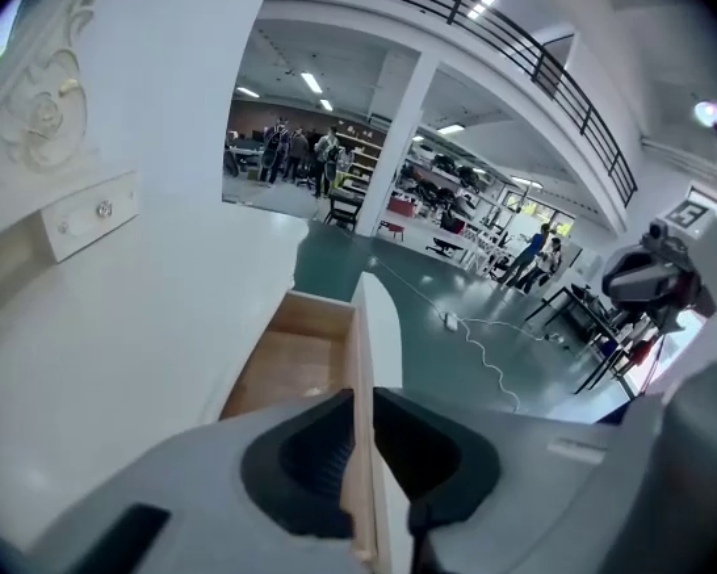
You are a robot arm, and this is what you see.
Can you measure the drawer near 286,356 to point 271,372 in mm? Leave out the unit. 38
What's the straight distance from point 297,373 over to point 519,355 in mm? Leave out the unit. 2376
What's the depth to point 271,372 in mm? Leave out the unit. 273
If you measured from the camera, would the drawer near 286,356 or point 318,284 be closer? drawer near 286,356
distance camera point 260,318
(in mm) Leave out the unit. 183
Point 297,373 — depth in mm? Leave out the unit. 286
